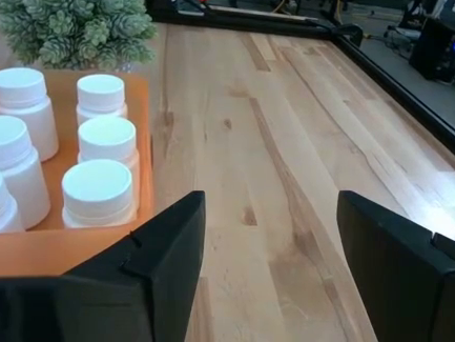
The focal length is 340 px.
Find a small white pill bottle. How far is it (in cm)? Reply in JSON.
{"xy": [100, 87], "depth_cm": 23.7}
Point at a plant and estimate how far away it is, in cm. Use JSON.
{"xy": [75, 24], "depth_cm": 31.3}
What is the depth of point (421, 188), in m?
0.352
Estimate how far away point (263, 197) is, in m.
0.304
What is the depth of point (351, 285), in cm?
24.3
